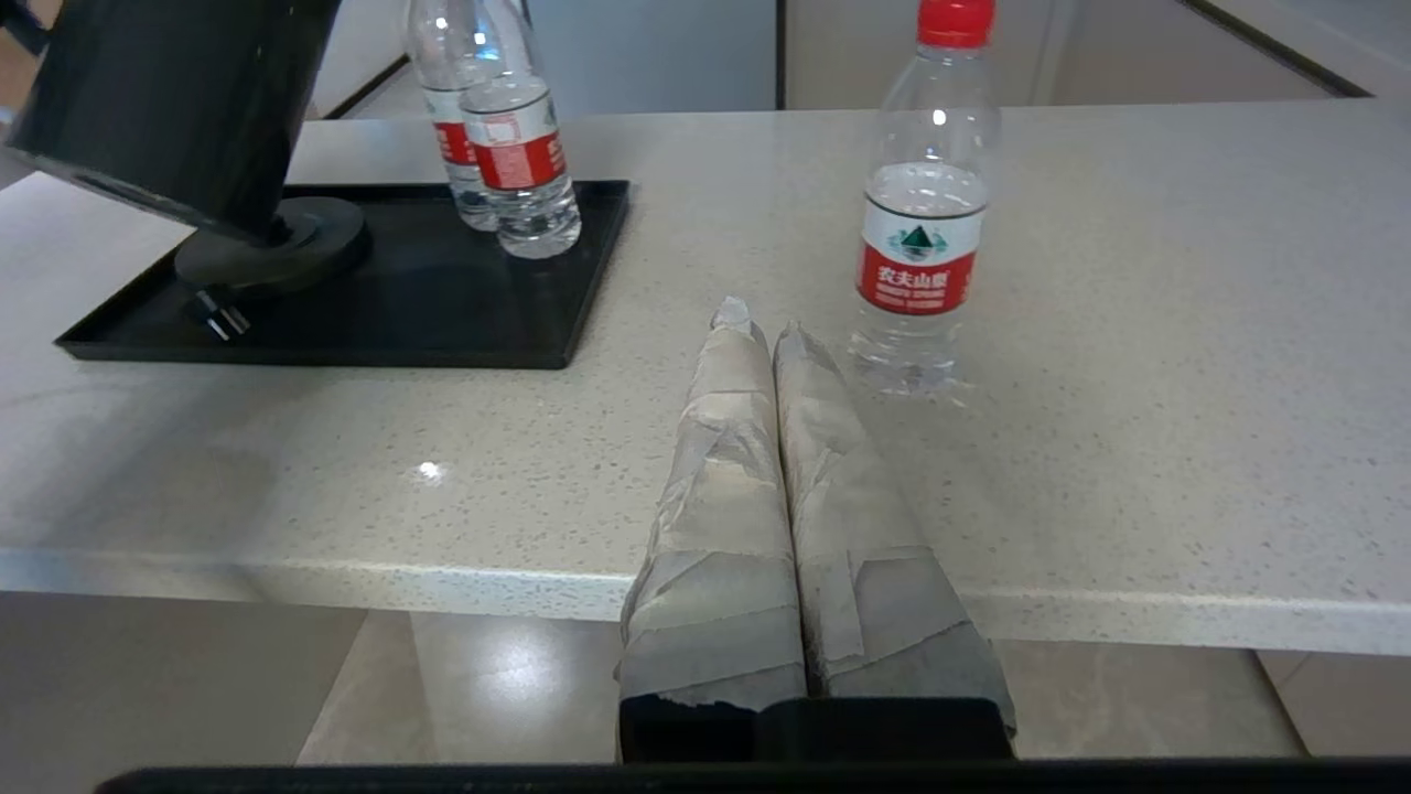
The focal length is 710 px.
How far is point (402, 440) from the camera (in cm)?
40.8
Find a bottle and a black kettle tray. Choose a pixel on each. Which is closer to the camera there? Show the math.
Bottle: at (938, 119), depth ≈ 31.7 cm
Black kettle tray: at (443, 304), depth ≈ 50.3 cm
Depths: 31.7 < 50.3
Closer to the camera: bottle
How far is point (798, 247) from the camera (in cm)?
54.2
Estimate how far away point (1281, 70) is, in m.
0.932
